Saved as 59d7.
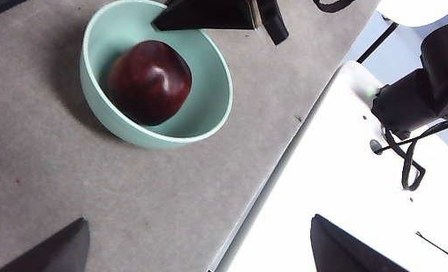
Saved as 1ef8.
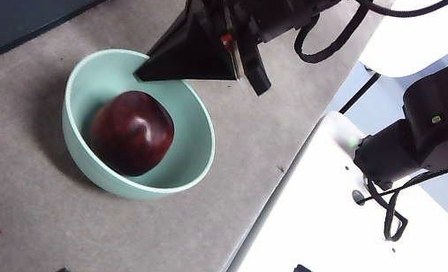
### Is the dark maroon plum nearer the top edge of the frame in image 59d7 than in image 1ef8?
Yes.

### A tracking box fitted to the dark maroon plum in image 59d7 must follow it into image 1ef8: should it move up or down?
Down.

